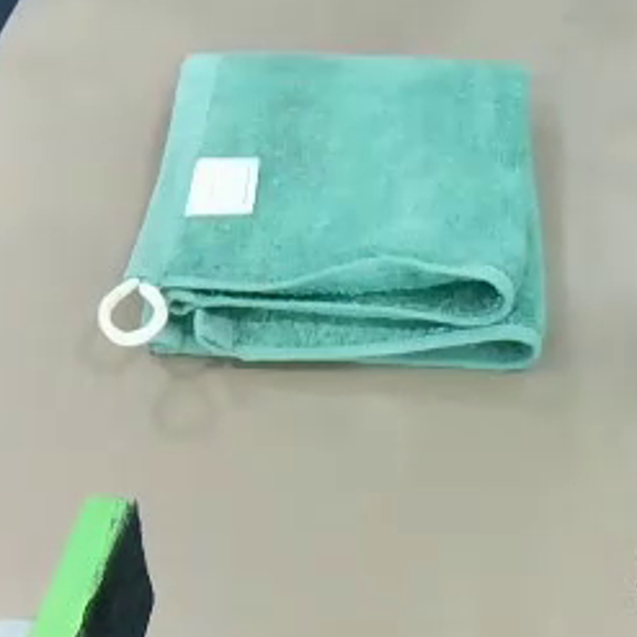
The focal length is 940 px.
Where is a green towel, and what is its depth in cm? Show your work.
Position in the image: (344, 210)
Opposite edges: (150, 204), (539, 216)
Size in pixels = sqrt((539 - 150)^2 + (216 - 204)^2) = 389 px
Real size: about 18.2 cm
Distance from the camera = focal length * real size / size in pixels = 940 * 18.2 / 389 = 44.0 cm
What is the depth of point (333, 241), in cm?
41.9
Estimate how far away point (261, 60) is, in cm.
48.7
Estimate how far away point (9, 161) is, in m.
0.458
